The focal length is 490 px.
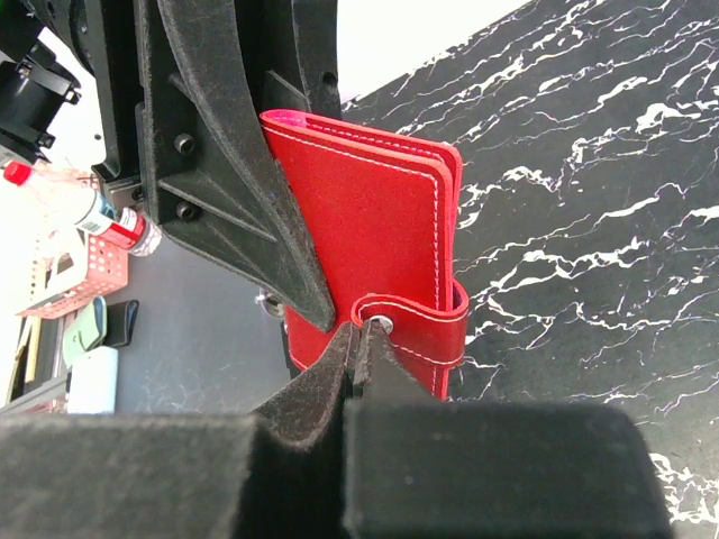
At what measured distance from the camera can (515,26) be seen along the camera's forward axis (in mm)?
636

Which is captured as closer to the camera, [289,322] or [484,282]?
[289,322]

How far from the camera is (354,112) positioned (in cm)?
72.5

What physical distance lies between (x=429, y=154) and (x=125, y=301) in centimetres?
80.4

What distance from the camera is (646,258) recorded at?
44.0 cm

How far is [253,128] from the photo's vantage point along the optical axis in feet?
0.501

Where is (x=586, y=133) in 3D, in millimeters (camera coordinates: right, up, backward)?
(250, 150, -522)

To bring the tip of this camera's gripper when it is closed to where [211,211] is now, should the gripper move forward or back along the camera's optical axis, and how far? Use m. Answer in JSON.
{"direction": "forward", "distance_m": 0.024}

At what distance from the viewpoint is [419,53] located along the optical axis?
70.7 centimetres

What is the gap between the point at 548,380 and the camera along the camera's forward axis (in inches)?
17.40

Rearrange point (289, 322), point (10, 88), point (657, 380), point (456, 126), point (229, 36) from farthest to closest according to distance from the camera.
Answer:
point (456, 126)
point (10, 88)
point (657, 380)
point (289, 322)
point (229, 36)

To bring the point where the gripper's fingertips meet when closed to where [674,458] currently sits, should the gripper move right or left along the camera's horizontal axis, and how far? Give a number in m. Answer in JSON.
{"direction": "right", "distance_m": 0.251}

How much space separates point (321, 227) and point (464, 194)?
0.441 m

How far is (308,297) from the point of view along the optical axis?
0.559 feet

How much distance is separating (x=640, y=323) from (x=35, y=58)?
571 mm

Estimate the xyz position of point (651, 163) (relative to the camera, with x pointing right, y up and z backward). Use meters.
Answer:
(0.294, 0.107, -0.473)

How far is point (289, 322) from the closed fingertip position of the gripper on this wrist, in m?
0.058

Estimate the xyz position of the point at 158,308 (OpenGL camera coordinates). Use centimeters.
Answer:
(-31.0, -6.0, -77.1)

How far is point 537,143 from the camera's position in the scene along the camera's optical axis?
0.548 metres

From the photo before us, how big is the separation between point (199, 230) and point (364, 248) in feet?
0.248

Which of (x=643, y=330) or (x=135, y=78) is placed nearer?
(x=135, y=78)

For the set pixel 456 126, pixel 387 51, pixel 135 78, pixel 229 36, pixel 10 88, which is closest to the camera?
pixel 229 36

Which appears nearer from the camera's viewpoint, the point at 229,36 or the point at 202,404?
the point at 229,36

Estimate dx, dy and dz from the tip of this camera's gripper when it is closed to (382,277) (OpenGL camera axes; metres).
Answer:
(0.007, 0.017, 0.000)

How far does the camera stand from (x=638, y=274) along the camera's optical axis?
43.8 cm

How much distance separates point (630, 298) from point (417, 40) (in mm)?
491

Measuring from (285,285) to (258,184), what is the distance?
0.129 ft
